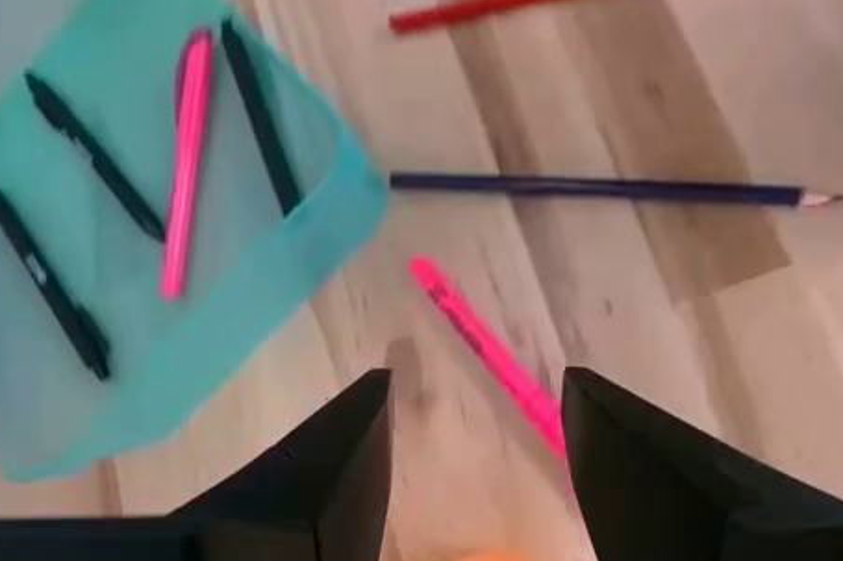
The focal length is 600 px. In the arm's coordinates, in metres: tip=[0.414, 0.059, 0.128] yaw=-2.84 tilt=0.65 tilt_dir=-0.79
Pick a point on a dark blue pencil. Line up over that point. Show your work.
Dark blue pencil: pixel (521, 186)
Spot straight below the gripper: (570, 405)
Gap right in the picture ≈ -0.015 m
Gap up in the picture ≈ 0.090 m
Picture right, in the arm's axes = (cos(yaw), sin(yaw)) = (cos(-2.84), sin(-2.84)) = (-0.955, -0.297)
Picture up, in the arm's axes = (-sin(yaw), cos(yaw)) = (0.297, -0.955)
Move = gap right * picture right + gap up * picture up = -0.015 * (-0.955, -0.297) + 0.090 * (0.297, -0.955) = (0.041, -0.081) m
Target = tip + move = (0.414, 0.059) + (0.041, -0.081) = (0.455, -0.022) m
Distance to move = sqrt(0.041^2 + (-0.081)^2) = 0.091 m
Lined up already (within 0.02 m)? 0.091 >= 0.02, so no
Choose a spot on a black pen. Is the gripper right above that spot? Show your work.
Black pen: pixel (73, 317)
Spot straight below the gripper: (570, 405)
Gap right in the picture ≈ -0.242 m
Gap up in the picture ≈ 0.044 m
Picture right, in the arm's axes = (cos(yaw), sin(yaw)) = (cos(-2.84), sin(-2.84)) = (-0.955, -0.297)
Picture up, in the arm's axes = (-sin(yaw), cos(yaw)) = (0.297, -0.955)
Move = gap right * picture right + gap up * picture up = -0.242 * (-0.955, -0.297) + 0.044 * (0.297, -0.955) = (0.244, 0.030) m
Target = tip + move = (0.414, 0.059) + (0.244, 0.030) = (0.658, 0.089) m
Distance to move = sqrt(0.244^2 + 0.030^2) = 0.246 m
Lined up (within 0.02 m)? 0.246 >= 0.02, so no
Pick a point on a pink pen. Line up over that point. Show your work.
Pink pen: pixel (191, 97)
Spot straight below the gripper: (570, 405)
Gap right in the picture ≈ -0.174 m
Gap up in the picture ≈ 0.151 m
Picture right, in the arm's axes = (cos(yaw), sin(yaw)) = (cos(-2.84), sin(-2.84)) = (-0.955, -0.297)
Picture up, in the arm's axes = (-sin(yaw), cos(yaw)) = (0.297, -0.955)
Move = gap right * picture right + gap up * picture up = -0.174 * (-0.955, -0.297) + 0.151 * (0.297, -0.955) = (0.211, -0.093) m
Target = tip + move = (0.414, 0.059) + (0.211, -0.093) = (0.625, -0.034) m
Distance to move = sqrt(0.211^2 + (-0.093)^2) = 0.231 m
Lined up already (within 0.02 m)? 0.231 >= 0.02, so no
